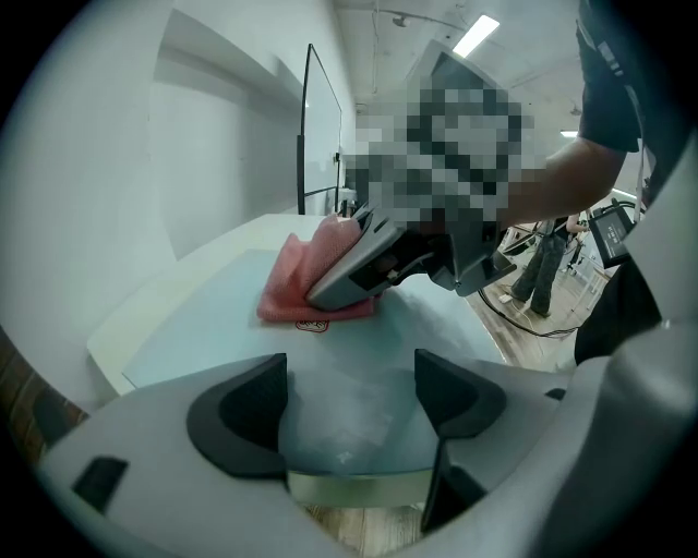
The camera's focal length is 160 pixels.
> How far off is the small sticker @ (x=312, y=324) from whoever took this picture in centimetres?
The small sticker @ (x=312, y=324) sits about 13 centimetres away.
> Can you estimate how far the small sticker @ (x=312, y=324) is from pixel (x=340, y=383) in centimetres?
Estimated: 5 centimetres.
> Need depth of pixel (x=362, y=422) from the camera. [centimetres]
7 centimetres.
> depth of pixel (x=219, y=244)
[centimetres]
Maybe 40 centimetres.
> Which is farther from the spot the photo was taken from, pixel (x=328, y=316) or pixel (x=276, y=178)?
Probably pixel (x=276, y=178).
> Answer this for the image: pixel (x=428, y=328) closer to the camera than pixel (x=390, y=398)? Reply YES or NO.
NO.
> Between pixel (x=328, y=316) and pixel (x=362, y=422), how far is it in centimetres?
My estimate is 9 centimetres.
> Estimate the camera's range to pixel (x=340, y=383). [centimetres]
About 9 centimetres.
